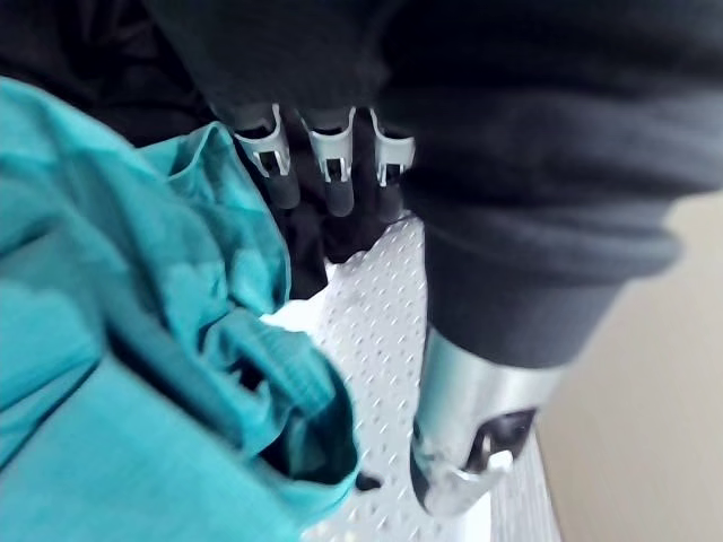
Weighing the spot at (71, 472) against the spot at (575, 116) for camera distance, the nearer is the spot at (575, 116).
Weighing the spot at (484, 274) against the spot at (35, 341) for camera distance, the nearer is the spot at (484, 274).
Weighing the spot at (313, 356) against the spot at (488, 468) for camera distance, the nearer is the spot at (488, 468).
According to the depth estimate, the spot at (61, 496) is 4.1 inches from the camera.
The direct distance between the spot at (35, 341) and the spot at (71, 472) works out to 1.7 inches.
